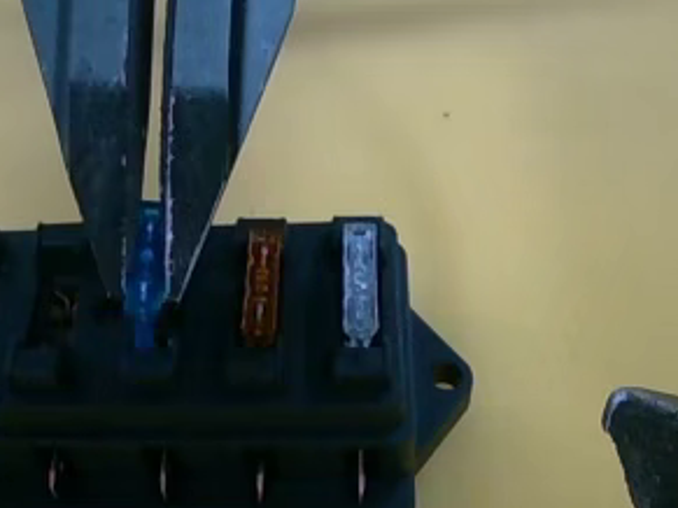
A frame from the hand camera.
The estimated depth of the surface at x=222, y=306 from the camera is 5.3in.
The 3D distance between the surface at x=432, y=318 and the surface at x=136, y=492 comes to 2.4in.
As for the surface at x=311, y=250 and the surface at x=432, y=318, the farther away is the surface at x=432, y=318.
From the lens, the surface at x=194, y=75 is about 4.6in away.
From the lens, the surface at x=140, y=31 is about 4.8in away.
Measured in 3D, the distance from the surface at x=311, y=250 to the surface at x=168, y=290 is 1.0in.
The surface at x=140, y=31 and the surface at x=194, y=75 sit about 0.4in from each other.
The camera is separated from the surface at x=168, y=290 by 5.0in.
